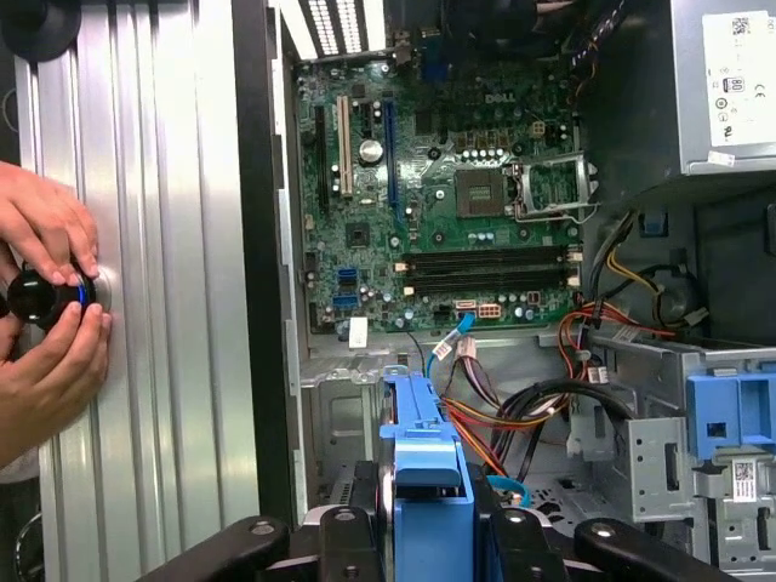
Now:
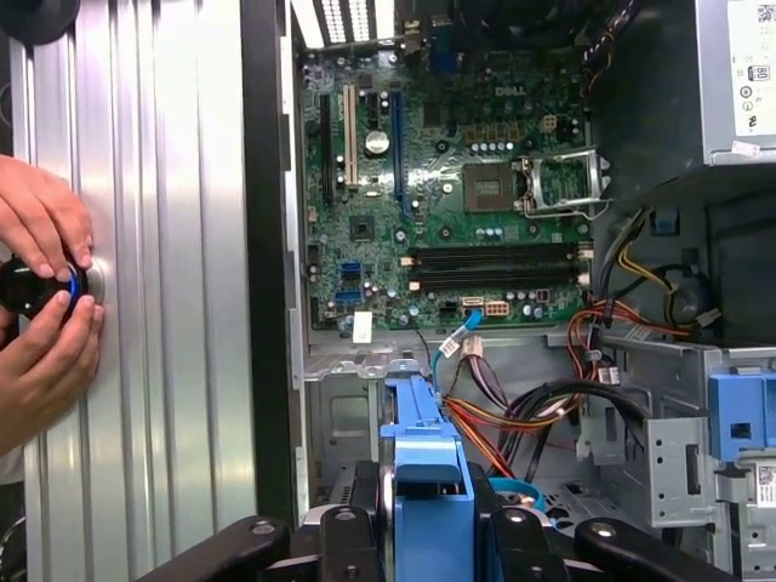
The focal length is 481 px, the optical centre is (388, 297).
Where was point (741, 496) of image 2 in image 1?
[718, 492]
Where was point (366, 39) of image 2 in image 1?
[358, 50]
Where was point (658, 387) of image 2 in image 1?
[643, 387]
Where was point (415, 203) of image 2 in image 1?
[408, 209]
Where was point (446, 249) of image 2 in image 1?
[439, 254]
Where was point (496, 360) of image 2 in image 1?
[489, 361]
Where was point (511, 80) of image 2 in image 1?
[500, 87]
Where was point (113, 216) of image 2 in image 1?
[118, 225]
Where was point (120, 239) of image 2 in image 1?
[125, 248]
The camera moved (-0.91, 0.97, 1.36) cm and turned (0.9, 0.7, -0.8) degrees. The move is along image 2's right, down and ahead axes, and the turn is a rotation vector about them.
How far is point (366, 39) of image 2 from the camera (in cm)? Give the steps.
Match in image 1: (358, 50)
Lens distortion: small
With the camera's turn undone = (358, 50) rotated by (-0.9, -0.7, 0.8) degrees = (356, 59)
Disparity in y = 59 − 39 = 20 px
Pixels from centre = 59 − 297 = -238 px
Depth = (focal length × move down − pixels from centre × move ahead) ÷ disparity = (481 × 0.97 − (-238) × 1.36) ÷ 20 = (466.57 − (-323.68)) ÷ 20 = 790.25 ÷ 20 = 39.5 cm
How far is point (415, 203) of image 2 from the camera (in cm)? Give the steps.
Match in image 1: (408, 209)
Lens distortion: small
With the camera's turn undone = (408, 209) rotated by (-0.9, -0.7, 0.8) degrees = (403, 217)
Disparity in y = 217 − 203 = 14 px
Pixels from centre = 217 − 297 = -80 px
Depth = (focal length × move down − pixels from centre × move ahead) ÷ disparity = (481 × 0.97 − (-80) × 1.36) ÷ 14 = (466.57 − (-108.8)) ÷ 14 = 575.37 ÷ 14 = 41.1 cm
